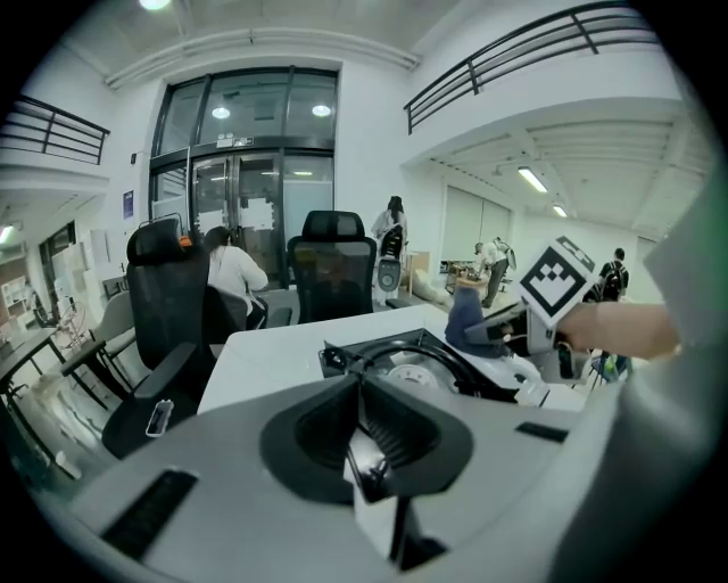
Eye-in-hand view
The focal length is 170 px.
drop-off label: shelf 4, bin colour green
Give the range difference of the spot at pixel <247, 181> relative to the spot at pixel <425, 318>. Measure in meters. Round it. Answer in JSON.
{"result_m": 1.7}
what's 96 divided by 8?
12
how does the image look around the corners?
dark, with fisheye distortion
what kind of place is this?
an indoor office or workshop space
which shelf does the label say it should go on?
shelf 4
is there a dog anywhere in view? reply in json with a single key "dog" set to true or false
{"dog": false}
